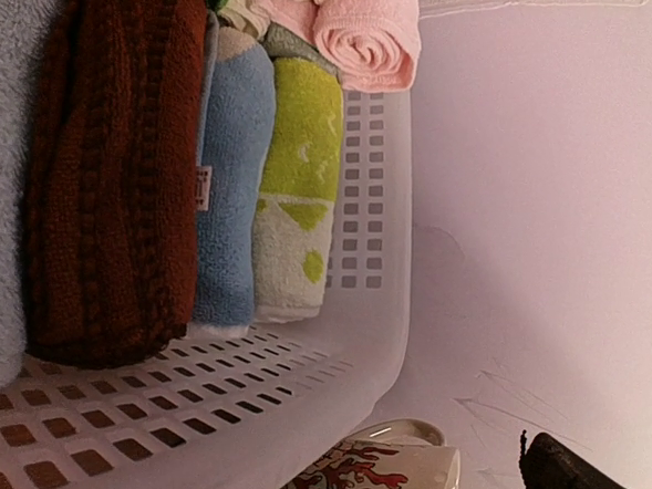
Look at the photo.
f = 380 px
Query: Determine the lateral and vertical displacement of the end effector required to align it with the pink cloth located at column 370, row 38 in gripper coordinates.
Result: 3 mm right / 125 mm up
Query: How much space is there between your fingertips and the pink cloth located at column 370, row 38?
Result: ~185 mm
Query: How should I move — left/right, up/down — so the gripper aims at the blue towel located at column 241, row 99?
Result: 52 mm left / 93 mm up
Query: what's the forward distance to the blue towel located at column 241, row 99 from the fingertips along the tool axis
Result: ~96 mm
